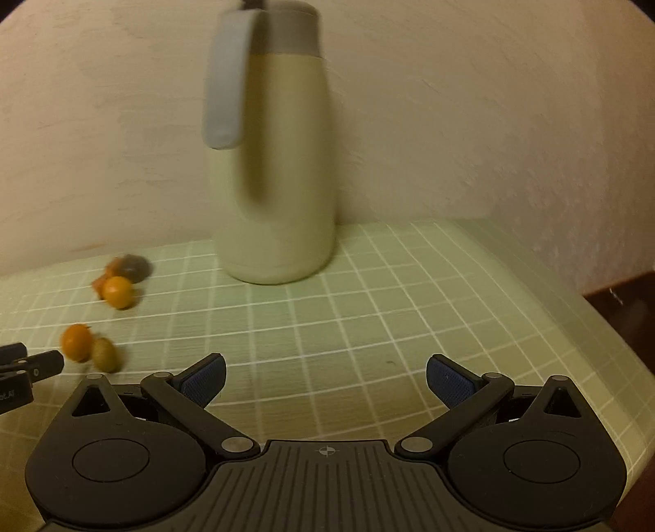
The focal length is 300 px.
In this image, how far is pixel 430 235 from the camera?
40.3 centimetres

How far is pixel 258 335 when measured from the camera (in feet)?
0.832

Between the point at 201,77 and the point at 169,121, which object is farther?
the point at 169,121

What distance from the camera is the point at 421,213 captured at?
45.2cm

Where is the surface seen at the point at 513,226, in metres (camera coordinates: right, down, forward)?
(0.369, -0.108, 0.506)

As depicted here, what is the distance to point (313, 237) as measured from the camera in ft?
0.947

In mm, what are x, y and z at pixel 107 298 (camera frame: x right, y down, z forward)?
(-221, 17, 256)

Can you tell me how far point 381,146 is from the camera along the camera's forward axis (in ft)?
1.243

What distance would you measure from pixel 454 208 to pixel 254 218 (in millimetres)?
345

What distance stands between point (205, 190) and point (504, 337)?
0.385 metres

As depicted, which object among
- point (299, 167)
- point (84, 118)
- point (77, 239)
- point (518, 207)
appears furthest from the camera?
point (518, 207)

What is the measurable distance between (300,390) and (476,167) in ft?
1.392

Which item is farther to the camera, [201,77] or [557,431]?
[201,77]

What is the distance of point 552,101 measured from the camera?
1.178ft

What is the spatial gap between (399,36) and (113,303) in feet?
1.496

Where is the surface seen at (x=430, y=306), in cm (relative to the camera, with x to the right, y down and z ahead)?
(10.4, 2.3, 28.7)

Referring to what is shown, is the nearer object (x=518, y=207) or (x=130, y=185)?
(x=130, y=185)

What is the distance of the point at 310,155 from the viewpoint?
241 millimetres

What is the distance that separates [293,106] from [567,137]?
558 millimetres

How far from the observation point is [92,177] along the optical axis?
1.015 ft

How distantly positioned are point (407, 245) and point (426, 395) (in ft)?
0.710

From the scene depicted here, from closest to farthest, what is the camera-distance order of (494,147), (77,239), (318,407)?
(318,407)
(77,239)
(494,147)

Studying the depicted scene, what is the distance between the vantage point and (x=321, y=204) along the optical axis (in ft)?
0.910
